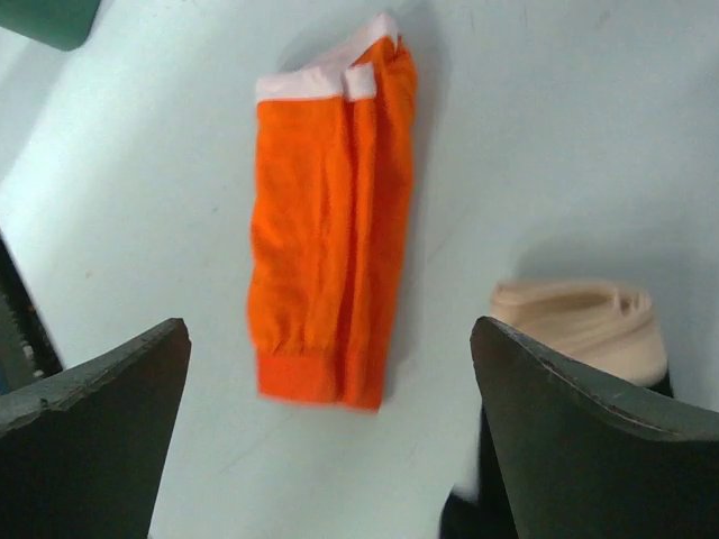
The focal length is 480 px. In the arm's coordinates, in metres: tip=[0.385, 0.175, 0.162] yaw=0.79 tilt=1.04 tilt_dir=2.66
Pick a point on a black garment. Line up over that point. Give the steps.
Black garment: pixel (478, 519)
Spot straight below the gripper: (443, 320)
Gap right in the picture ≈ 0.021 m
Gap up in the picture ≈ -0.098 m
Picture right, in the arm's axes = (cos(yaw), sin(yaw)) = (cos(0.79), sin(0.79)) = (0.704, 0.710)
Picture up, in the arm's axes = (-sin(yaw), cos(yaw)) = (-0.710, 0.704)
Move = gap right * picture right + gap up * picture up = 0.021 * (0.704, 0.710) + (-0.098) * (-0.710, 0.704) = (0.084, -0.054) m
Goal = tip + move = (0.385, 0.175) + (0.084, -0.054) = (0.469, 0.121) m
Distance to move = sqrt(0.084^2 + (-0.054)^2) = 0.100 m
Already lined up (within 0.02 m)? 0.100 >= 0.02, so no
